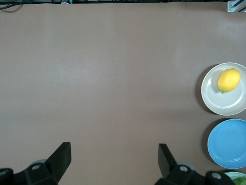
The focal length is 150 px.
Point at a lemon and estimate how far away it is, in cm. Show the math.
Position in the image: (228, 80)
Edge pixels: (224, 70), (233, 89)
Apparent size = sqrt((233 - 224)^2 + (89 - 70)^2) = 21 px
Physical size: about 7.4 cm
Distance = focal length * physical size / apparent size = 150 * 7.4 / 21 = 52.9 cm
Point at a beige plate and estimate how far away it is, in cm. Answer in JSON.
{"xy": [215, 98], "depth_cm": 56.8}
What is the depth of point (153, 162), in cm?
60.9
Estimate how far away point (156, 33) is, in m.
0.572
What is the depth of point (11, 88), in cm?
61.3
